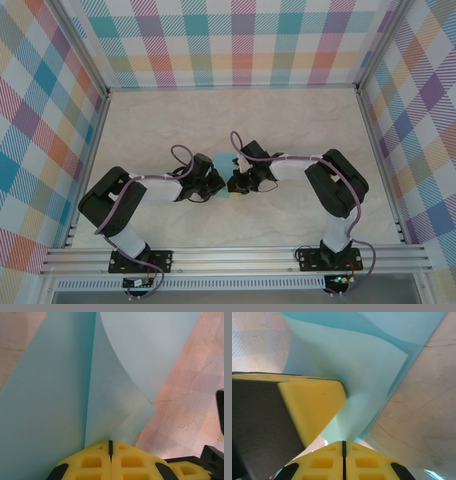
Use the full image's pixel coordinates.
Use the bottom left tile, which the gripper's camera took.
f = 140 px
hand lateral shift for the paper located at (52, 399): 2.6 cm to the left
camera range to the paper located at (52, 399): 6.0 cm
the paper located at (52, 399) up/down offset (gripper frame): 4.5 cm up
